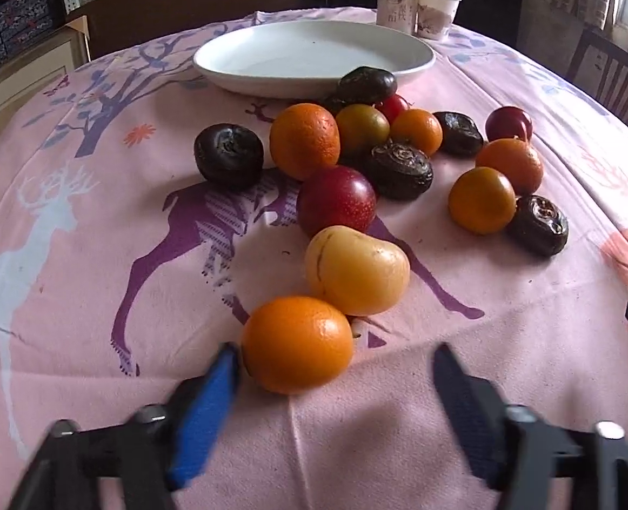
**Question:** So how far away from us is pixel <510, 37> in this picture?
**Answer:** The depth at pixel <510, 37> is 1115 mm.

**Question:** How distant is pixel <213, 142> from pixel <461, 89>?
**Answer:** Measured point to point, pixel <461, 89> and pixel <213, 142> are 276 mm apart.

**Question:** What's farther from the viewpoint: pixel <463, 425> or pixel <264, 390>?
**Answer:** Of pixel <463, 425> and pixel <264, 390>, the one with the larger depth is pixel <264, 390>.

**Question:** How far into the scene is pixel <145, 55>, counting from the camera?
**Answer:** The camera is separated from pixel <145, 55> by 423 mm.

**Question:** Measure how far pixel <145, 55> and pixel <510, 37> are from each other.
**Answer:** Measured point to point, pixel <145, 55> and pixel <510, 37> are 1552 mm apart.

**Question:** Determine the distance from pixel <463, 425> to pixel <264, 390>.
**Answer:** Pixel <264, 390> lies at a distance from pixel <463, 425> of about 76 mm.

**Question:** Estimate the camera's range to pixel <213, 142>.
**Answer:** Pixel <213, 142> has a depth from the camera of 183 mm.

**Question:** Can you tell how far pixel <461, 89> is from the camera?
**Answer:** From the lens, pixel <461, 89> is about 306 mm away.

